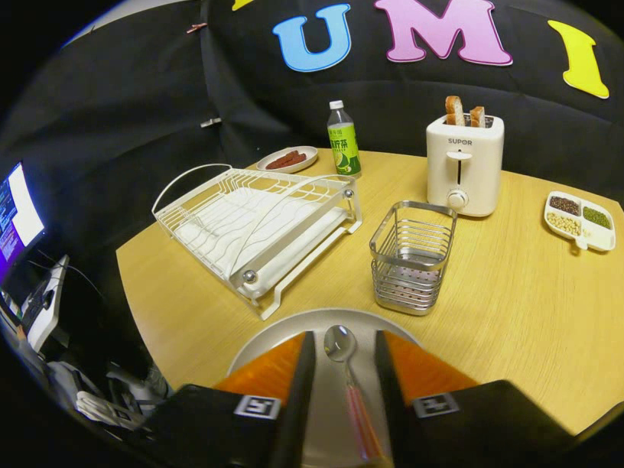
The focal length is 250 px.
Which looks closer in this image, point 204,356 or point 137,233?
point 204,356

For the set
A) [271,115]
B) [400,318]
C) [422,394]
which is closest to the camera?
[422,394]

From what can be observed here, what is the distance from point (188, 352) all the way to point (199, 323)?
0.182 ft

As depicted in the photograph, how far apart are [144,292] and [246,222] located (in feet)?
0.91

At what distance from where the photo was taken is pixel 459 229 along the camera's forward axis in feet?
1.14

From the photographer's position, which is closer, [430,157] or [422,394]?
[422,394]

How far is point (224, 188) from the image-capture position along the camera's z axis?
2.136ft

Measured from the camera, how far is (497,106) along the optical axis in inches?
17.07

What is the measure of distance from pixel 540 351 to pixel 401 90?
751 millimetres

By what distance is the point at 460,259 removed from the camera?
29.8 centimetres

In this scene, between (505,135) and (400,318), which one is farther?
(505,135)

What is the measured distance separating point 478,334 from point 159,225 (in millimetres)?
811

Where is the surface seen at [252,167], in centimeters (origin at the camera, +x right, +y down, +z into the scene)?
(-21.3, -26.3, 83.7)

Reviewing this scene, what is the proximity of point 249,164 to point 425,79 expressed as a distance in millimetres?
890

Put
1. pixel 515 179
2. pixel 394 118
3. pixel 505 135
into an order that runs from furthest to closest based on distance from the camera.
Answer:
pixel 394 118 → pixel 505 135 → pixel 515 179

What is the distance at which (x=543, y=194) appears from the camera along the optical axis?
354 mm

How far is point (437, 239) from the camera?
11.59 inches

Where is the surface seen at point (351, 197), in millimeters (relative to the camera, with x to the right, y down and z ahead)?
(61, -66, 387)

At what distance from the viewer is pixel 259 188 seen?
0.65 meters

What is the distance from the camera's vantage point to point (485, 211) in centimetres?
33.4

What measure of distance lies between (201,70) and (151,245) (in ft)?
3.19

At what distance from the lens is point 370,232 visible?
0.40 m

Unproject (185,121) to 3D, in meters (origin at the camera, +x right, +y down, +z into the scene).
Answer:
(-0.600, -0.575, 0.932)
